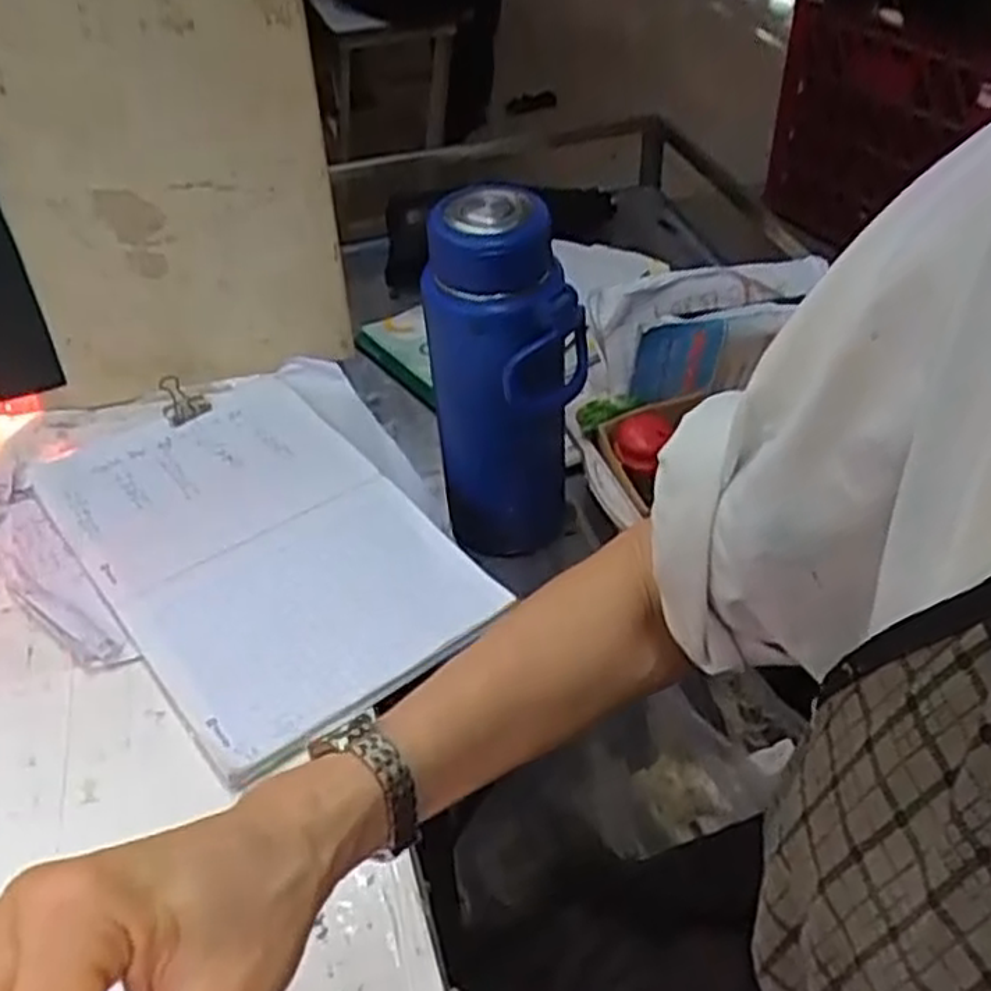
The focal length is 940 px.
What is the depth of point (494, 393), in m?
0.644
